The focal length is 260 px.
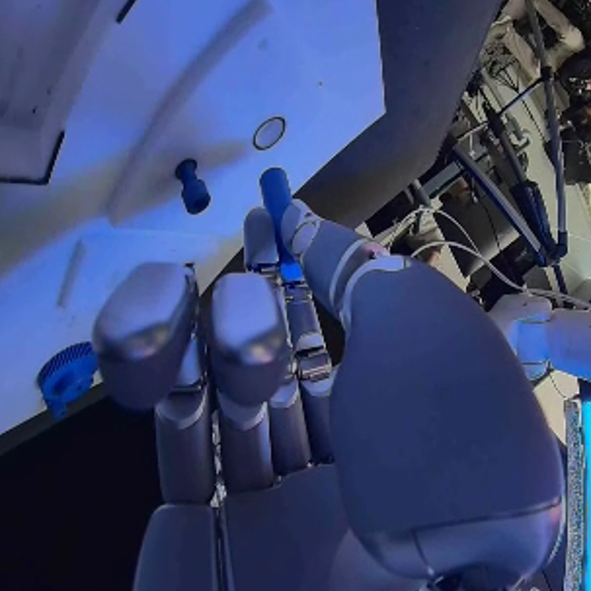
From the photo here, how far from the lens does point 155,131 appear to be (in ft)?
0.34

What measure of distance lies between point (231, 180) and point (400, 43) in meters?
0.14

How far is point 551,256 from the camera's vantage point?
439mm

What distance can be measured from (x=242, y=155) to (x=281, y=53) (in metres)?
0.06

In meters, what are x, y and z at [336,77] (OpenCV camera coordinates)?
(0.021, -0.111, 0.144)

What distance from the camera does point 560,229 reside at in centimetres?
40.6

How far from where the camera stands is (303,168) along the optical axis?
0.22 m

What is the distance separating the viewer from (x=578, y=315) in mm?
246

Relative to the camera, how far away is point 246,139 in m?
0.14

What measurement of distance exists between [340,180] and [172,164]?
0.23 metres

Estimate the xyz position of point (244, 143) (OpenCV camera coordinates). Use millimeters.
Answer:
(-32, -70, 145)

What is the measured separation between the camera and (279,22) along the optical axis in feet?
0.31

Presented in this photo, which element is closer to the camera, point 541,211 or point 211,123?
point 211,123

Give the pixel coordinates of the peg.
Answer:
(275, 199)

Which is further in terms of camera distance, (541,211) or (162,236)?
(541,211)

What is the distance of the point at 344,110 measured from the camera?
0.593 ft

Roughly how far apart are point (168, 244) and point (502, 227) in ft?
5.14

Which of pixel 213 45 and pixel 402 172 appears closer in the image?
pixel 213 45
